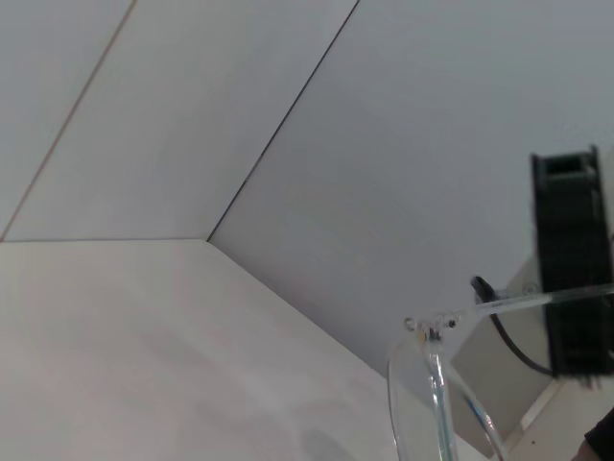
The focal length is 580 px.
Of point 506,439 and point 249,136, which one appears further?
point 506,439

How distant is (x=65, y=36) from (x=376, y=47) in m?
0.467

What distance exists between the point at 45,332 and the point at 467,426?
4.832 feet

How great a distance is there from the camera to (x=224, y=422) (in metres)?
0.446

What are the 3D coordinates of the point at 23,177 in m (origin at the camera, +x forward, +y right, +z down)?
(0.461, -0.216, -0.044)

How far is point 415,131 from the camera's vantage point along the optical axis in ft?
2.534

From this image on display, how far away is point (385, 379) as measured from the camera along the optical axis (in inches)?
30.41

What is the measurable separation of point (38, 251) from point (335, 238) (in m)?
0.401

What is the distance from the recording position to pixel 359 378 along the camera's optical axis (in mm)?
711

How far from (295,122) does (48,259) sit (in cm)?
40.8

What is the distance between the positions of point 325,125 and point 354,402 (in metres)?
0.372

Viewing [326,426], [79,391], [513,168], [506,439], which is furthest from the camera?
[506,439]

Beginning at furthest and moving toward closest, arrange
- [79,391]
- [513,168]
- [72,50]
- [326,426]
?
1. [513,168]
2. [326,426]
3. [72,50]
4. [79,391]

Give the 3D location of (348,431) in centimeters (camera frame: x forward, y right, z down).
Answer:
(56.2, 4.6, 18.9)

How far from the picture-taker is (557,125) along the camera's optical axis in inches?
28.92

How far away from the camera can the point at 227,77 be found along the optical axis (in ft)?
2.038

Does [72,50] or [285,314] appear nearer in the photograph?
[72,50]

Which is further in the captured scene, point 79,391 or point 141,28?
point 141,28

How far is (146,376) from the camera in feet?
1.442

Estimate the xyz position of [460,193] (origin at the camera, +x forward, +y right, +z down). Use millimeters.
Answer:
(763, 209, -53)

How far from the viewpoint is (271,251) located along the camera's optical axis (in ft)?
2.716

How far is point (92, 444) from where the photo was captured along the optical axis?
343mm

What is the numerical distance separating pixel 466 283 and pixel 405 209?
4.93 inches
